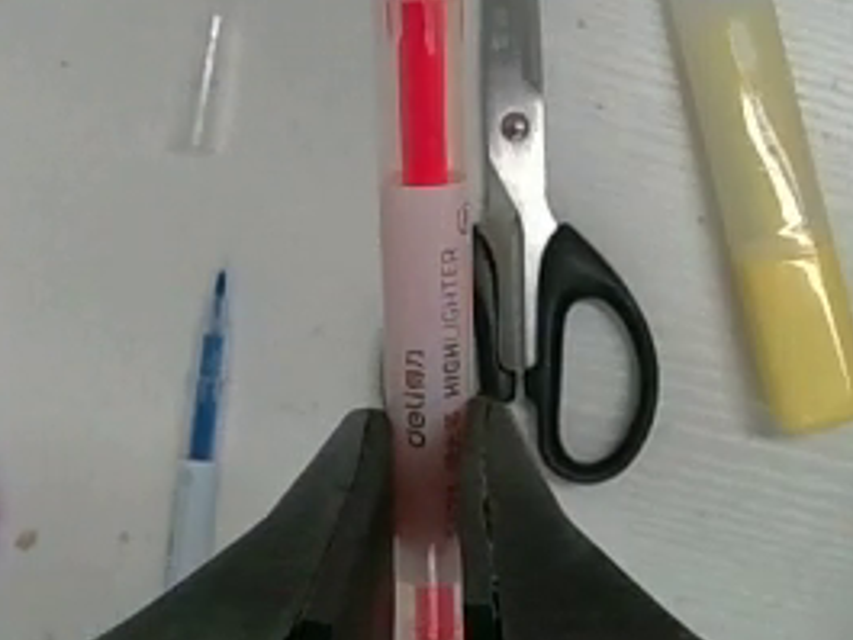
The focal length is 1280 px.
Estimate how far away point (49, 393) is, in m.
0.314
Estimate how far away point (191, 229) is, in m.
0.314
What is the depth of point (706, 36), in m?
0.300
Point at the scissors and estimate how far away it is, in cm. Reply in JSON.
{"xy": [532, 274], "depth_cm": 30.5}
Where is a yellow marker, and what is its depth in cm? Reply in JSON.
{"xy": [719, 4], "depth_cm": 30.0}
